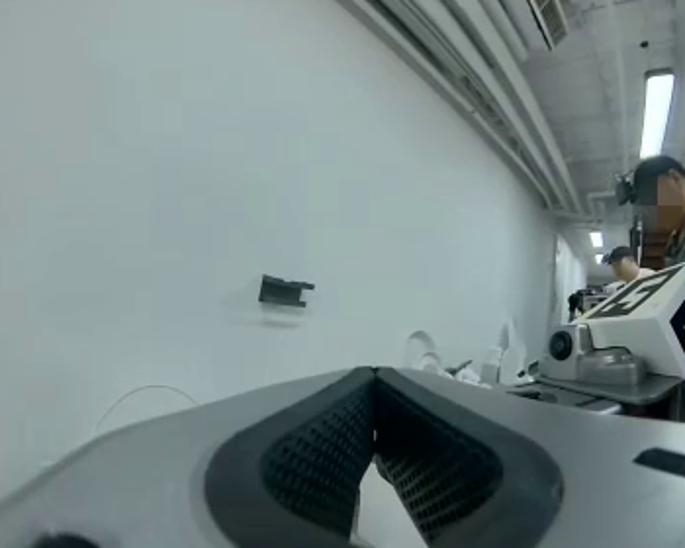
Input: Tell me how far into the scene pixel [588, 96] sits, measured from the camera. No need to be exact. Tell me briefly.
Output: Pixel [588, 96] is at a depth of 1.6 m.
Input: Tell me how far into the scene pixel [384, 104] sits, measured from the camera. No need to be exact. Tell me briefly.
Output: Pixel [384, 104] is at a depth of 1.4 m.
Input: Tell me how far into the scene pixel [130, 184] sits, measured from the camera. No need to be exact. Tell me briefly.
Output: Pixel [130, 184] is at a depth of 0.7 m.
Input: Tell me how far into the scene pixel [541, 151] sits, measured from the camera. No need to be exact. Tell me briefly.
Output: Pixel [541, 151] is at a depth of 2.1 m.
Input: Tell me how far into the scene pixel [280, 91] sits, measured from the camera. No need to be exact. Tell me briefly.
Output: Pixel [280, 91] is at a depth of 1.0 m.
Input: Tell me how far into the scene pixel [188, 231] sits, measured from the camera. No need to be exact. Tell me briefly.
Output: Pixel [188, 231] is at a depth of 0.9 m.
